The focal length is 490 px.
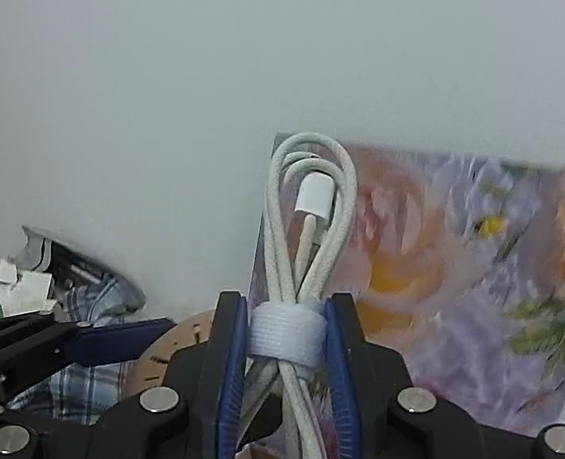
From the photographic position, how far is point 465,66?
1.194ft

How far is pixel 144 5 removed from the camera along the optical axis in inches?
21.13

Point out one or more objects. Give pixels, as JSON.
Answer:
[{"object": "coiled white cable", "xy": [305, 206]}]

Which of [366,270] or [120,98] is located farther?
[120,98]

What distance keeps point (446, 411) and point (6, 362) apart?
0.171 m

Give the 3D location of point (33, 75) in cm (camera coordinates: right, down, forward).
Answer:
(-42.0, -25.1, 71.7)

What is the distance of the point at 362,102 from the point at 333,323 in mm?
343

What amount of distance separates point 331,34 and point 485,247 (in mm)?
234

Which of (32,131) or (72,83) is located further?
(32,131)

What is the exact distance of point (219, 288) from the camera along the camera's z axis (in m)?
0.589

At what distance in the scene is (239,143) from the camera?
0.511 metres

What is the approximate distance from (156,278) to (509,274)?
0.471m

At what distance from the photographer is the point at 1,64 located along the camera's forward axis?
2.561 ft

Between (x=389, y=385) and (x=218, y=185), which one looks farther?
(x=218, y=185)

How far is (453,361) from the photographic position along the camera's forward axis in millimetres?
352

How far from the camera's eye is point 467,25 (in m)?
0.352

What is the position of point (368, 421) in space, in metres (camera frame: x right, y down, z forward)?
(0.014, 0.033, 0.078)

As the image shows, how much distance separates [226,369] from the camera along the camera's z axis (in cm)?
9.2
